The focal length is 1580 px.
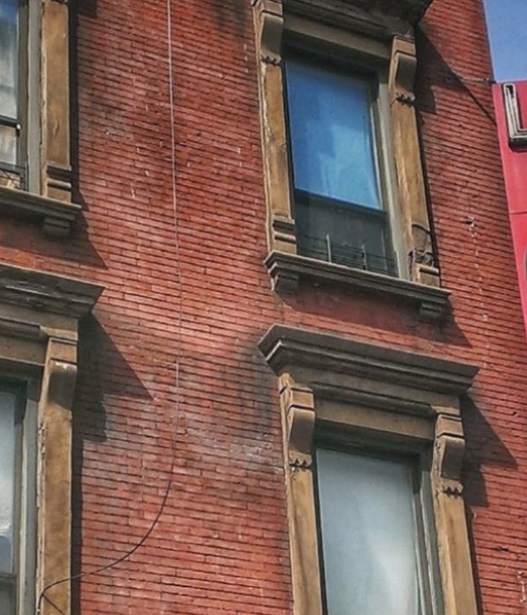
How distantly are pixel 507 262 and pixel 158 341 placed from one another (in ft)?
13.2

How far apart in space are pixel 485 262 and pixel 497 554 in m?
2.97

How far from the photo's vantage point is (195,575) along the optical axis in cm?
1209

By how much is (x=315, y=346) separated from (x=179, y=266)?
133 cm

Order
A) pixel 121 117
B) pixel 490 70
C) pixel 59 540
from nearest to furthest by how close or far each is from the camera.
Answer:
pixel 59 540
pixel 121 117
pixel 490 70

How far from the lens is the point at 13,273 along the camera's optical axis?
1219 cm

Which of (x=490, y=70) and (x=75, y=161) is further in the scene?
(x=490, y=70)

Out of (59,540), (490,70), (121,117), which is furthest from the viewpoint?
(490,70)

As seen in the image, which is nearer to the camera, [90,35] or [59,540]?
[59,540]

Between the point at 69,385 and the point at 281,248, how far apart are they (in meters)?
2.61

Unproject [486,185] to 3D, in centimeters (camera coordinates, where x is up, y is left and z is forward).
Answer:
(120, -219, 1567)

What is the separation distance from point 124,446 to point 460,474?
3096 mm

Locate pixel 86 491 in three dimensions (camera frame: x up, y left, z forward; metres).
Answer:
(-1.40, 1.34, 11.97)

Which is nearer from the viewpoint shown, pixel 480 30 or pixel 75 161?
pixel 75 161

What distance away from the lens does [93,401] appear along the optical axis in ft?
40.6

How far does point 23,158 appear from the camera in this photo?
525 inches

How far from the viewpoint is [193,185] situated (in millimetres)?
13880

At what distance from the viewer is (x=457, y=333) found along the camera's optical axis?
1451 cm

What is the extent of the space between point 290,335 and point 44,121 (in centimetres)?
276

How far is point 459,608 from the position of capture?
42.7 feet

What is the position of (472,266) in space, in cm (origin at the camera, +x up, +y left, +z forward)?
(39, -197, 1503)

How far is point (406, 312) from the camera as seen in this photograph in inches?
562

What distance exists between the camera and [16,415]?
12.2 meters
